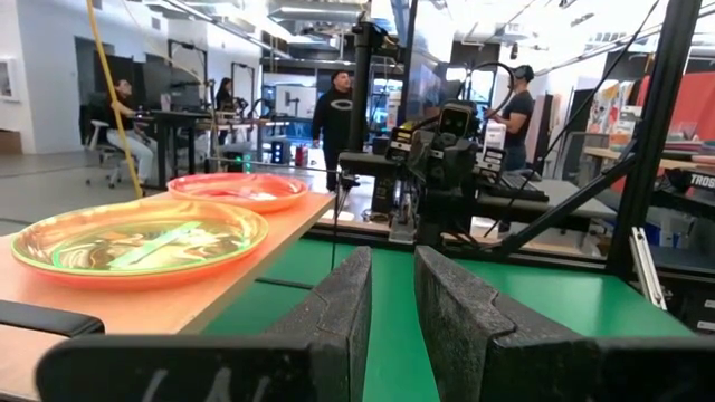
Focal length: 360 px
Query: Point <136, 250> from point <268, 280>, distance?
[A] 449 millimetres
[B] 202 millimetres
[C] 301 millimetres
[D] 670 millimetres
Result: C
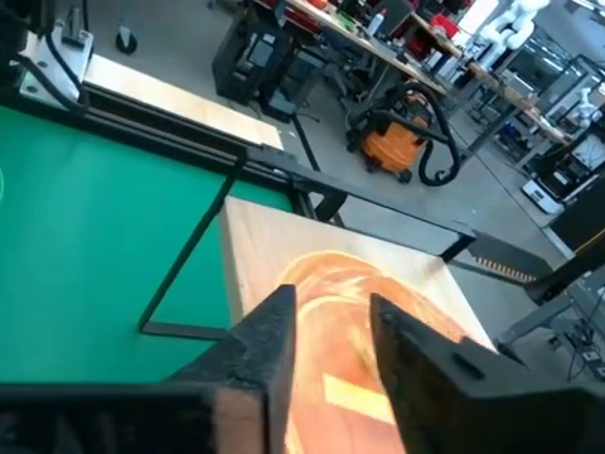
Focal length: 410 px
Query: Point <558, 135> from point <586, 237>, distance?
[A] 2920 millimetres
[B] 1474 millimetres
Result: B
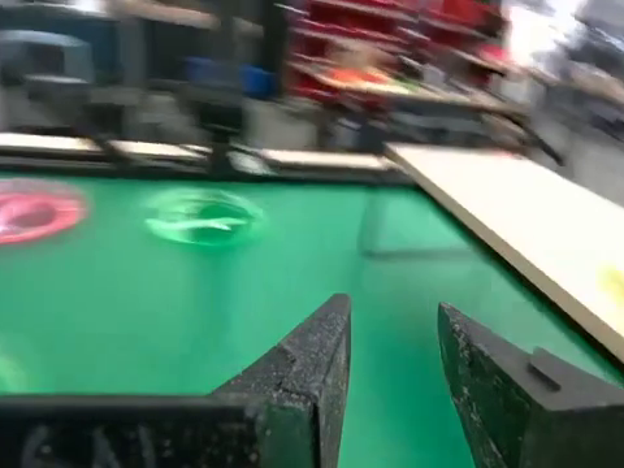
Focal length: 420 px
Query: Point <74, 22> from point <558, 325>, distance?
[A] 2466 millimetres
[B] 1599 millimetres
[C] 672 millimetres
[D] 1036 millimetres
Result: A
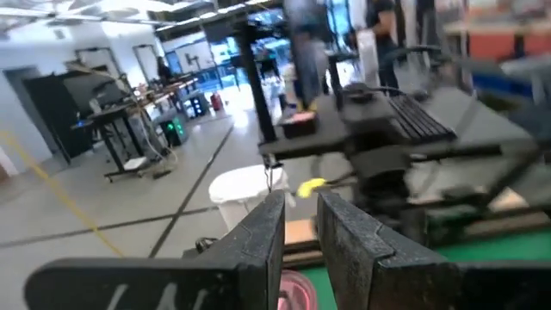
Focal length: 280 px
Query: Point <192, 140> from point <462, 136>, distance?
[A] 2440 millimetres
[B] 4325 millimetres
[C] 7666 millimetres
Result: B
